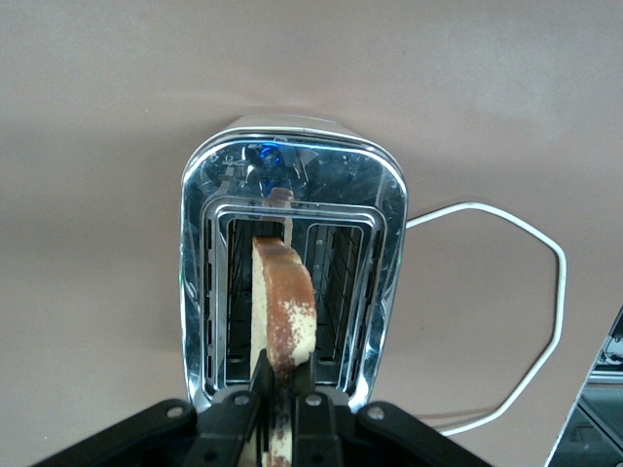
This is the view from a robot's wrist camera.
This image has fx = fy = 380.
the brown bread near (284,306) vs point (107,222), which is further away point (107,222)
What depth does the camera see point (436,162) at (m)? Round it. 0.43 metres
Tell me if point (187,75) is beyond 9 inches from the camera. yep
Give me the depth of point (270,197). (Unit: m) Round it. 0.24 metres
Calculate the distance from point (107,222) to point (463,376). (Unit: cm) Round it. 52 centimetres
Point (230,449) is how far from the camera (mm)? 89 millimetres
